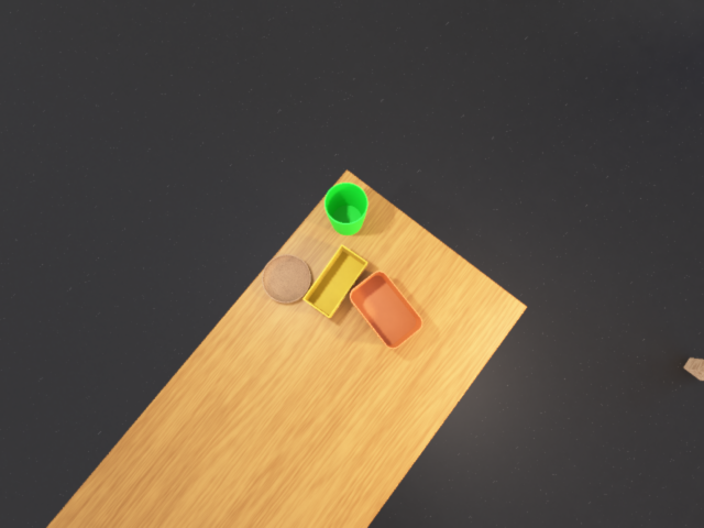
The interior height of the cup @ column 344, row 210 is 13.2 centimetres.
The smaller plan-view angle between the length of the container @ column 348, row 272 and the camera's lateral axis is 55 degrees.
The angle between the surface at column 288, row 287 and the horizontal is 0 degrees.
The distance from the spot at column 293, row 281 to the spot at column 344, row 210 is 21.5 centimetres.
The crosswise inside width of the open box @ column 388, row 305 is 9.4 centimetres.
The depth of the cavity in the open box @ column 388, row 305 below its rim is 7.5 centimetres.
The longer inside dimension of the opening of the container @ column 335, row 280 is 14.6 centimetres.
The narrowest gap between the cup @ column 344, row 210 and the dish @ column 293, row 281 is 10.7 centimetres.
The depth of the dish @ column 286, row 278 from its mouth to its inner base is 1.7 centimetres.
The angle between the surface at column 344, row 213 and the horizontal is 0 degrees.
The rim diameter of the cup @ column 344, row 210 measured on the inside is 8.7 centimetres.
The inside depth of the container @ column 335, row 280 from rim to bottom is 6.2 centimetres.
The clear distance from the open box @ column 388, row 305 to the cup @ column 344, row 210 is 10.8 centimetres.
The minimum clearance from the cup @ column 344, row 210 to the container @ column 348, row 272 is 3.1 centimetres.
